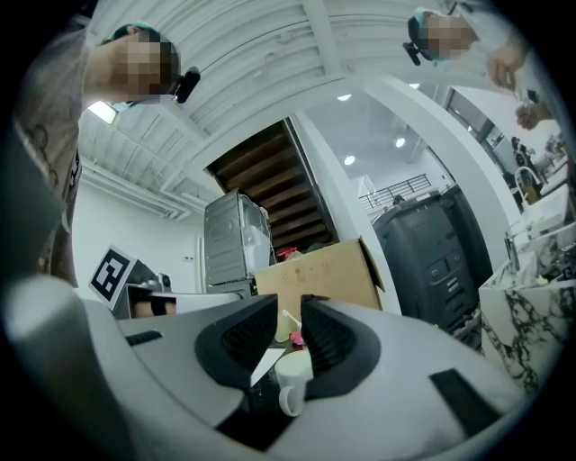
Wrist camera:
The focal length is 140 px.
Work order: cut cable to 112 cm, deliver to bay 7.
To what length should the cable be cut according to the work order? 112 cm
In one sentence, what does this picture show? A wide, round-edged view past two dark gripper fingers shows a white mug, a cardboard box and two people in a bright white room.
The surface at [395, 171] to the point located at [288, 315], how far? 7.38 metres
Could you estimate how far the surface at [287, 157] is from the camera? 1.63 metres
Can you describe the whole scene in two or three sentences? A fisheye camera looks out over a gripper with dark fingers, with a white mug between them and a large cardboard box beyond. Two people with blurred faces stand at the upper left and upper right under a white beamed ceiling. On the right are large dark grey bins and a counter with a marbled side.
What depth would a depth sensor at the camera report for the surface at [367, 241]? 0.67 metres
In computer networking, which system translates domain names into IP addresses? DNS, the Domain Name System
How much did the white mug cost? The photo can't tell me the mug's price.
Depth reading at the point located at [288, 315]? 0.40 metres
